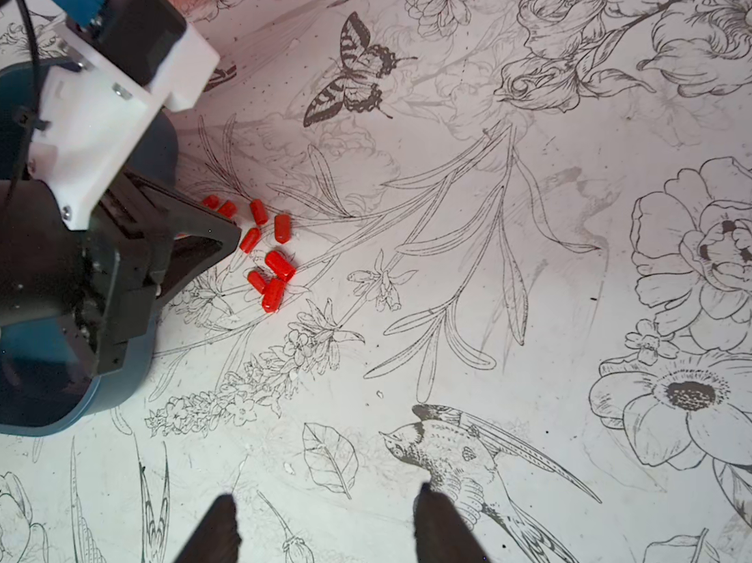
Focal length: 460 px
Give the straight-line distance between the box at pixel (24, 389) and the tool tip. (in centimeters) -> About 35.6 centimetres.
